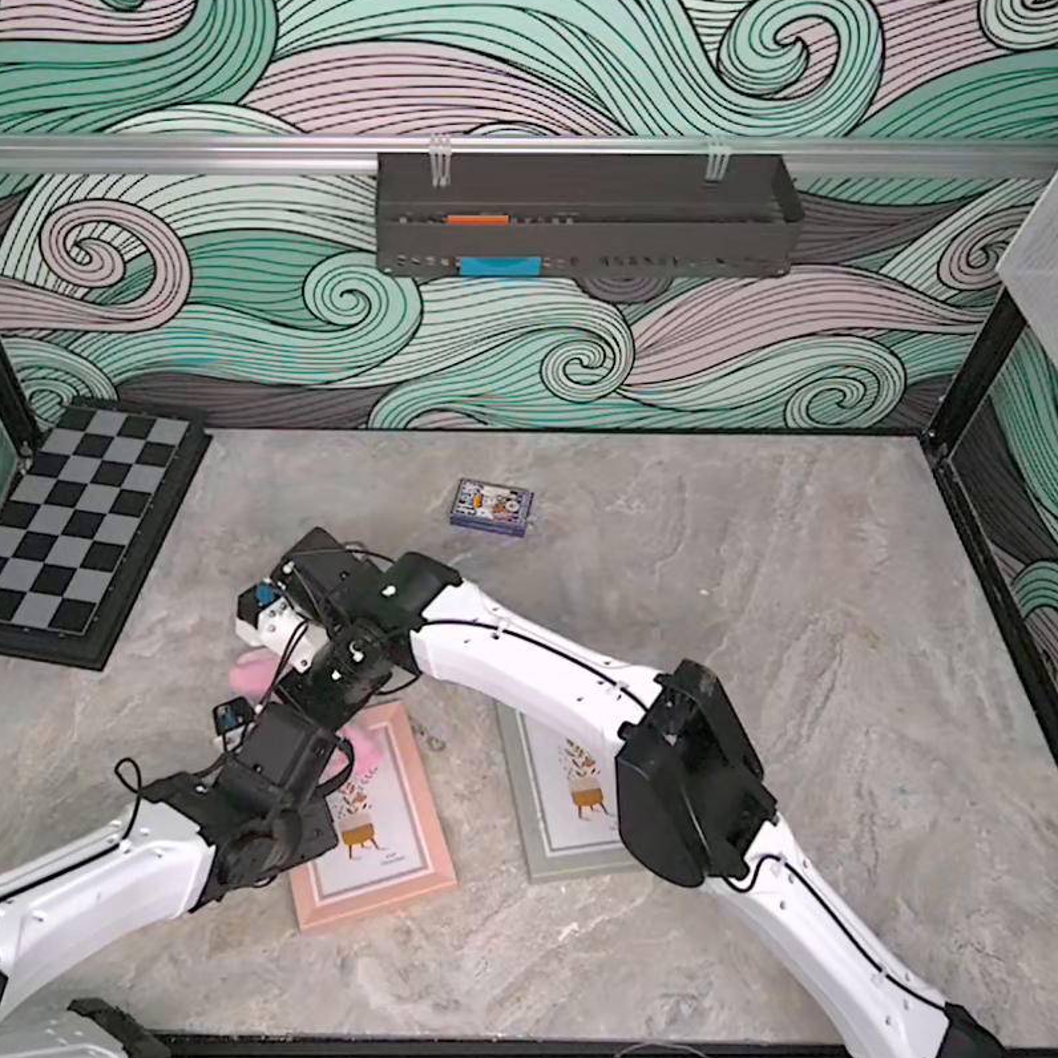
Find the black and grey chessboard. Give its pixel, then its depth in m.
(56, 577), 1.046 m
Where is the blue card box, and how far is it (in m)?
(479, 507), 1.140 m
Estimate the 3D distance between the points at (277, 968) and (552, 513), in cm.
58.3
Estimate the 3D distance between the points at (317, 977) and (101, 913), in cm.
35.2
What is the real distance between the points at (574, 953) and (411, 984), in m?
0.143
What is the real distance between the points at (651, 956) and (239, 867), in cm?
39.8
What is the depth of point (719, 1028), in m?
0.797
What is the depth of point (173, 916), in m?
0.601
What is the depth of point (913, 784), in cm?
93.5
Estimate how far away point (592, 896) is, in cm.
86.7
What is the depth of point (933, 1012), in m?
0.650
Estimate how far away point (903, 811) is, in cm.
92.0
